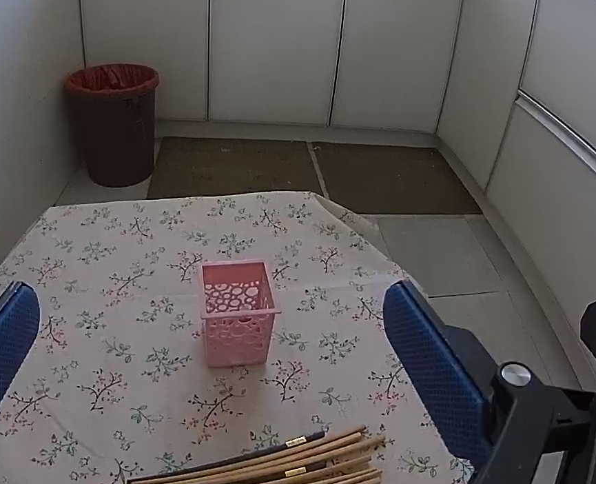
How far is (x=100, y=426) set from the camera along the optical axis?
38.2cm

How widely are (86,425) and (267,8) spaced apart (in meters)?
1.132

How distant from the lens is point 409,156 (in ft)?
4.804

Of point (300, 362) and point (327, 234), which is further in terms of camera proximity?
point (327, 234)

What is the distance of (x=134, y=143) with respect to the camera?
3.442 feet

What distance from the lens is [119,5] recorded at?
1009mm

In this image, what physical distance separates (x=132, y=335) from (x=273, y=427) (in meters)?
0.202

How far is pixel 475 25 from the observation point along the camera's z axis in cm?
110.5

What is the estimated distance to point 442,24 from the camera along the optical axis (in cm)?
118.5

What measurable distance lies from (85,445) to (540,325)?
0.984 metres

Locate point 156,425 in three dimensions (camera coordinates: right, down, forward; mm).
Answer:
(-136, 198, 400)

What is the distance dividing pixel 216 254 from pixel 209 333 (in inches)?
8.32

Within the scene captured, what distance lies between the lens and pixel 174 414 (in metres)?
0.414

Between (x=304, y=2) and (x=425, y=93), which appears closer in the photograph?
(x=304, y=2)

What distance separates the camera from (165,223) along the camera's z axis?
0.633 m

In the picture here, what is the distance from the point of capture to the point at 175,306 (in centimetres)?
52.7

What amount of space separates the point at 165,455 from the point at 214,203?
41.3cm

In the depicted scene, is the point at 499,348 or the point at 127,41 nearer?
the point at 499,348

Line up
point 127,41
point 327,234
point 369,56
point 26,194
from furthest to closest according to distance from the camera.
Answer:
point 369,56 → point 127,41 → point 26,194 → point 327,234

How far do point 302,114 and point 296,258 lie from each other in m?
0.841

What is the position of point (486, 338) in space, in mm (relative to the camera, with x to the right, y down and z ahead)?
(431, 230, 883)

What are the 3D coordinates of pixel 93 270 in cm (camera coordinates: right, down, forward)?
(-28.1, 4.7, 54.5)

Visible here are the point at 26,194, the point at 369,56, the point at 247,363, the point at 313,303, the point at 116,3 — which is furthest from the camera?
the point at 369,56
